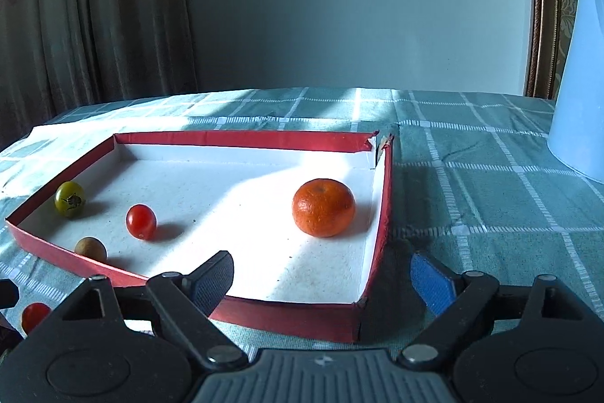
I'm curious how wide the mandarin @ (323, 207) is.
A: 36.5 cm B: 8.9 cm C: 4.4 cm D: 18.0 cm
C
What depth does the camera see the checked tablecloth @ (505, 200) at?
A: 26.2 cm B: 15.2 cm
A
